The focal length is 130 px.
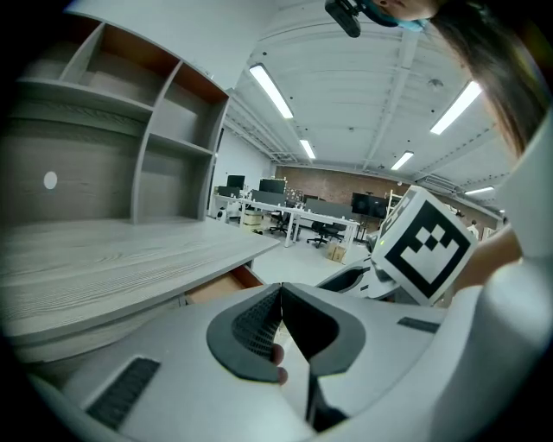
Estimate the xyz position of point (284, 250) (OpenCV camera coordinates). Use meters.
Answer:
(0.132, 0.591, 2.400)

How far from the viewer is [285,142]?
3.903 m

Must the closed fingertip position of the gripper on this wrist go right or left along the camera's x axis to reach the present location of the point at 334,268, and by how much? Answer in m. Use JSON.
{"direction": "right", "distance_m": 0.937}

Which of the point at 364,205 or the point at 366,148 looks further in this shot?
the point at 364,205

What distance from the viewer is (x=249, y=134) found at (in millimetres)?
3580

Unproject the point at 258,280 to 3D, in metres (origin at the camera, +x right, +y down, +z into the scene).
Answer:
(-0.053, 0.170, 0.342)

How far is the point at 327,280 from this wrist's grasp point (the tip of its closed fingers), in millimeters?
106

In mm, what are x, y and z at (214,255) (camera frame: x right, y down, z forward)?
(-125, 73, 240)

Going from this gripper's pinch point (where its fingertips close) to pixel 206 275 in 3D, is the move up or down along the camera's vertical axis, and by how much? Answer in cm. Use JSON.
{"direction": "down", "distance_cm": 3.1}

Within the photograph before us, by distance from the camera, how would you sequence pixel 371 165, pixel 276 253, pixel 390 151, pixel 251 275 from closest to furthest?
1. pixel 251 275
2. pixel 276 253
3. pixel 390 151
4. pixel 371 165

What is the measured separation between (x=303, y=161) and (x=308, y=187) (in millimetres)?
1061

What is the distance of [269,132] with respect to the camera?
322.7 cm

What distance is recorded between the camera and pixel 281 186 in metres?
2.612

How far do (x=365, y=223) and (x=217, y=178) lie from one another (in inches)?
201.89

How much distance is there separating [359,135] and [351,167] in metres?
1.712

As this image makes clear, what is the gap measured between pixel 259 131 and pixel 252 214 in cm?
252.7

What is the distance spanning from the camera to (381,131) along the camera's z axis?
1.942 meters

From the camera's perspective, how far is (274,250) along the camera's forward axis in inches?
90.73

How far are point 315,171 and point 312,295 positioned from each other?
16.889 feet

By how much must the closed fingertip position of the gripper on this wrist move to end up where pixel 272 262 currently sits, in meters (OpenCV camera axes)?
(-0.082, 0.574, 1.746)

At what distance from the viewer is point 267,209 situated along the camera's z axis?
2.726 metres

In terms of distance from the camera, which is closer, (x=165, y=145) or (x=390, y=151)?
(x=165, y=145)

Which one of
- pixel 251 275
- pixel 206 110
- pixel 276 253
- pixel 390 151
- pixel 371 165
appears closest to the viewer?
pixel 251 275

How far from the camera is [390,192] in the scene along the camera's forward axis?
3.399 m

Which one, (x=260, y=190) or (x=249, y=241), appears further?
(x=260, y=190)

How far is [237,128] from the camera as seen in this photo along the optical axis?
315.0 cm

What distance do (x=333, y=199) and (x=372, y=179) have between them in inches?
64.08
